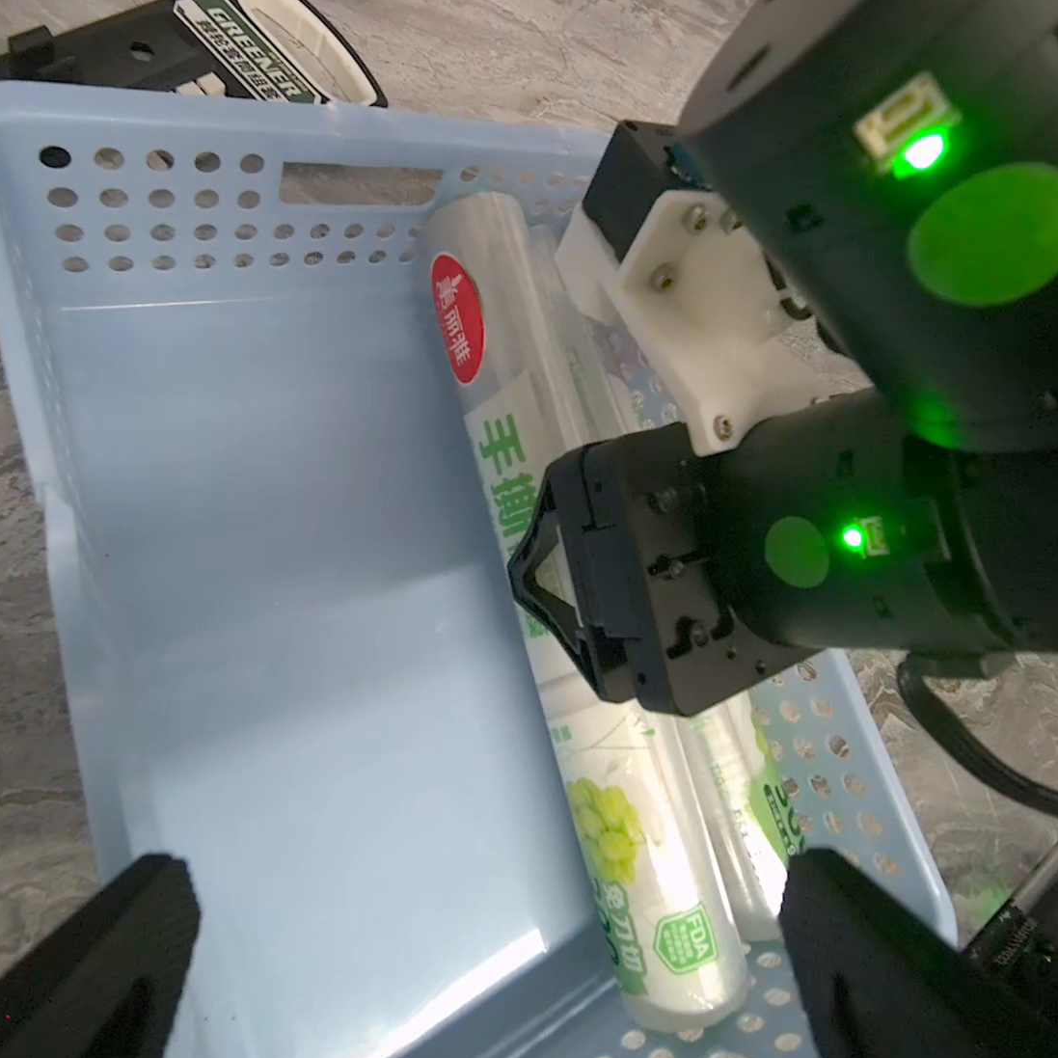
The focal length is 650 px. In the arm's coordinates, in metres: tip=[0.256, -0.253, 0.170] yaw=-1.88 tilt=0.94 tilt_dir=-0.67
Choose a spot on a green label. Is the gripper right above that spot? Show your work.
Green label: pixel (681, 936)
Spot straight below the gripper: (298, 848)
Gap right in the picture ≈ 0.121 m
Gap up in the picture ≈ -0.027 m
Picture right, in the arm's axes = (cos(yaw), sin(yaw)) = (cos(-1.88), sin(-1.88)) = (-0.304, -0.953)
Picture up, in the arm's axes = (-sin(yaw), cos(yaw)) = (0.953, -0.304)
Move = gap right · picture right + gap up · picture up = 0.121 · (-0.304, -0.953) + (-0.027) · (0.953, -0.304) = (-0.063, -0.107) m
New position = tip + move = (0.256, -0.253) + (-0.063, -0.107) = (0.193, -0.360) m
Length of the move = √((-0.063)² + (-0.107)²) = 0.124 m
Lined up (within 0.02 m)? 0.124 ≥ 0.02, so no
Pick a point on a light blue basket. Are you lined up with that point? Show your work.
Light blue basket: pixel (308, 719)
Spot straight below the gripper: (298, 848)
Gap right in the picture ≈ -0.001 m
Gap up in the picture ≈ 0.040 m
Picture right, in the arm's axes = (cos(yaw), sin(yaw)) = (cos(-1.88), sin(-1.88)) = (-0.304, -0.953)
Picture up, in the arm's axes = (-sin(yaw), cos(yaw)) = (0.953, -0.304)
Move = gap right · picture right + gap up · picture up = -0.001 · (-0.304, -0.953) + 0.040 · (0.953, -0.304) = (0.038, -0.011) m
New position = tip + move = (0.256, -0.253) + (0.038, -0.011) = (0.294, -0.264) m
Length of the move = √(0.038² + (-0.011)²) = 0.040 m
Lined up (within 0.02 m)? 0.040 ≥ 0.02, so no
